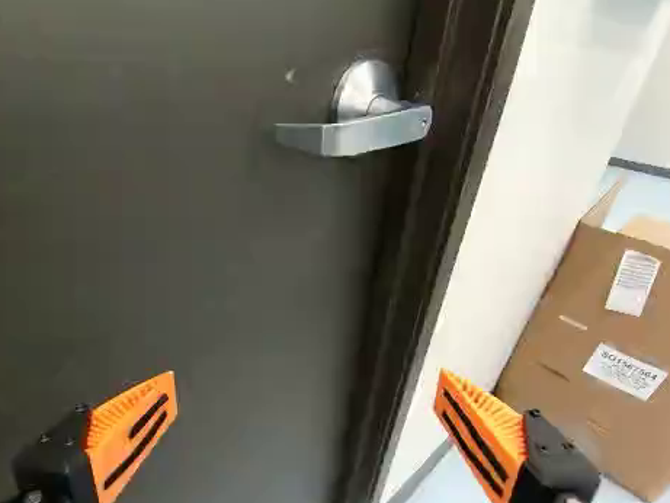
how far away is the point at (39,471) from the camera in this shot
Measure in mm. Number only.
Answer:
89
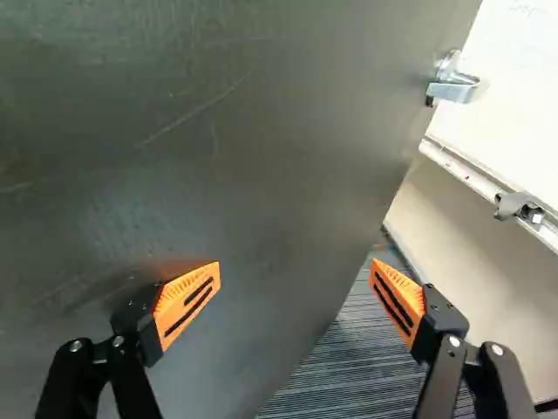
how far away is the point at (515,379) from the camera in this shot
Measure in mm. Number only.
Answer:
82
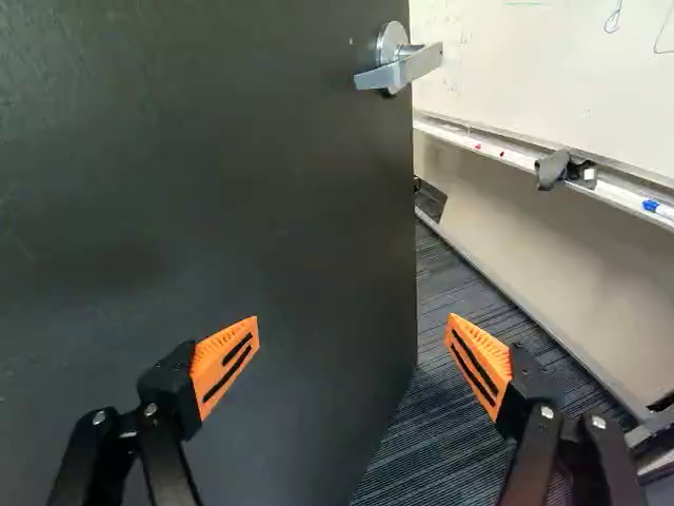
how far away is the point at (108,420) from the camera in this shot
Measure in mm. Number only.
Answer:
98
